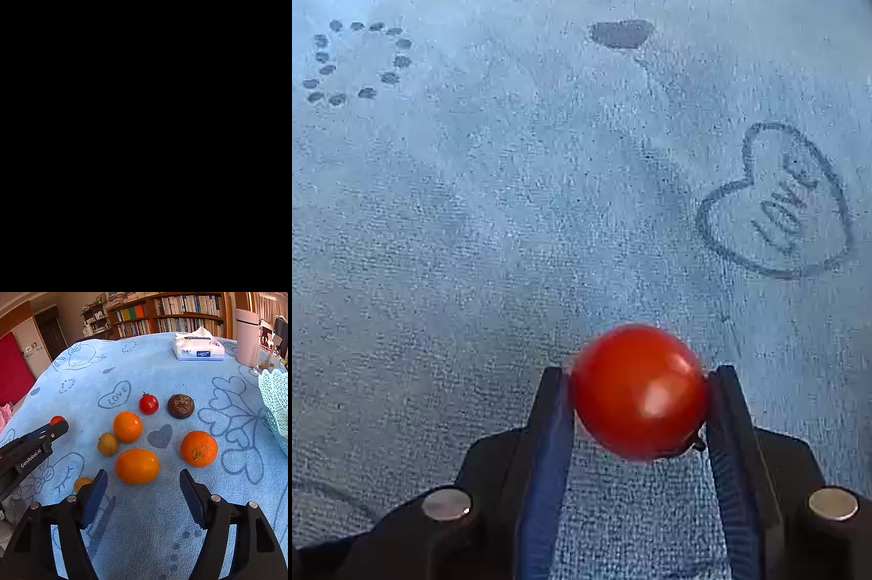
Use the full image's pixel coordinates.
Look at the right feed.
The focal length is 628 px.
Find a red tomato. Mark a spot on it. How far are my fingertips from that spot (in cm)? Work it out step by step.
Where the fingertips would meet: at (637, 389), depth ≈ 13.1 cm
Red tomato: at (637, 392), depth ≈ 11.1 cm
Forward = object depth - fingertip depth = 11.1 - 13.1 = -2.0 cm
Right of the fingertips ≈ 0.0 cm
Down from the fingertips ≈ -0.5 cm
Distance = √(forward² + right² + down²) = √((-2.0)² + 0.0² + (-0.5)²) = 2.1 cm
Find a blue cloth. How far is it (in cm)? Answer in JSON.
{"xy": [441, 185], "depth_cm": 20.7}
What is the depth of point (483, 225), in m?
0.198
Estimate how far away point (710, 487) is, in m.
0.143
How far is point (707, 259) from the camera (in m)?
0.196
